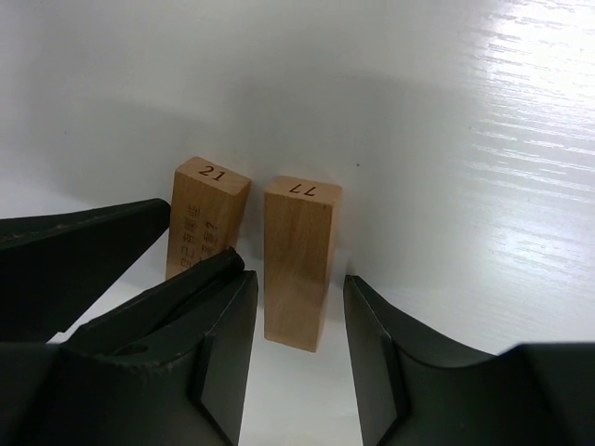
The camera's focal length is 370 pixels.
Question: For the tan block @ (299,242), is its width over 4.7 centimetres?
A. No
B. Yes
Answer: A

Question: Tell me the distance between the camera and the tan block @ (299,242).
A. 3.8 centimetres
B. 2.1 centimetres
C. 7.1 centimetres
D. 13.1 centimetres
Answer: D

